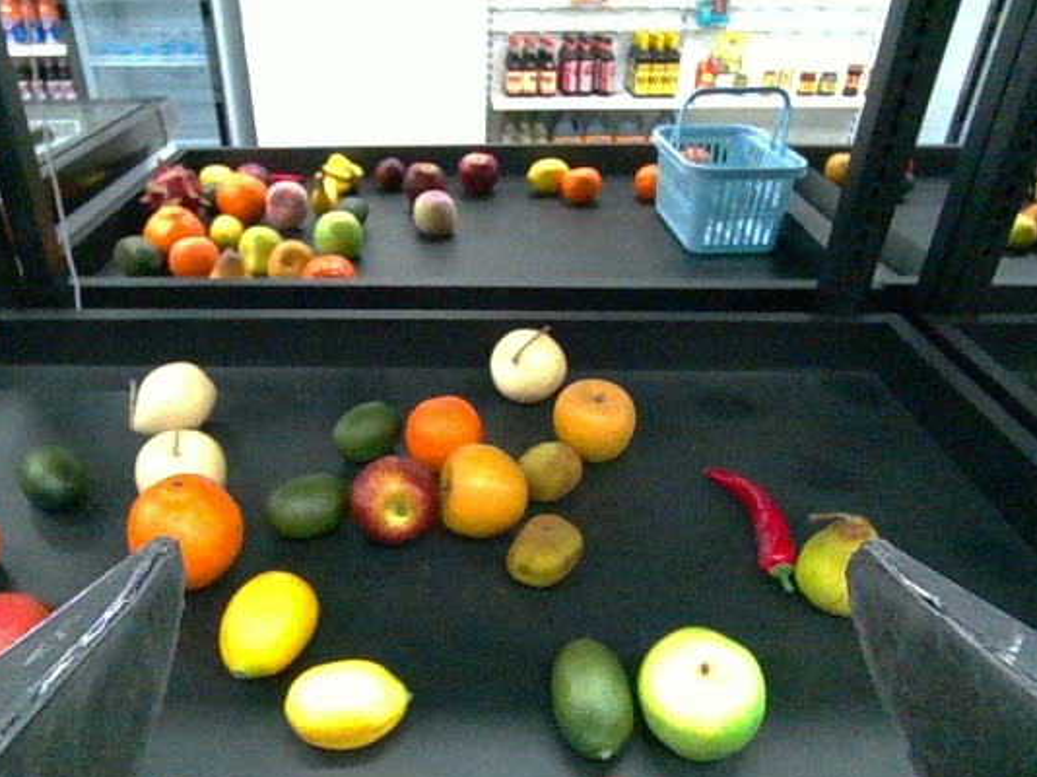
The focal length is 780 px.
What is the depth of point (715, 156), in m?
1.529
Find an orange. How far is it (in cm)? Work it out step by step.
Pixel: (189, 509)
Edge pixels: (141, 494), (235, 559)
Size in pixels = √((235 − 141)² + (559 − 494)²) = 114 px
Real size ≈ 9.7 cm
Distance from the camera = focal length × real size ÷ size in pixels = 780 × 9.7 ÷ 114 = 66.4 cm
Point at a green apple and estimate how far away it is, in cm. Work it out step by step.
Pixel: (700, 680)
Edge pixels: (658, 738), (747, 648)
Size in pixels = √((747 − 658)² + (738 − 648)²) = 127 px
Real size ≈ 8.8 cm
Distance from the camera = focal length × real size ÷ size in pixels = 780 × 8.8 ÷ 127 = 54.0 cm
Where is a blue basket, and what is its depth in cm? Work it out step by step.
Pixel: (725, 204)
Edge pixels: (661, 170), (804, 170)
Size in pixels = 804 − 661 = 143 px
Real size ≈ 24.1 cm
Distance from the camera = focal length × real size ÷ size in pixels = 780 × 24.1 ÷ 143 = 131.5 cm
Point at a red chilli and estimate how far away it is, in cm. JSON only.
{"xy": [777, 548], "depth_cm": 68.0}
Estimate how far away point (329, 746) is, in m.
0.539
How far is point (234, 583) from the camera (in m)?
0.678
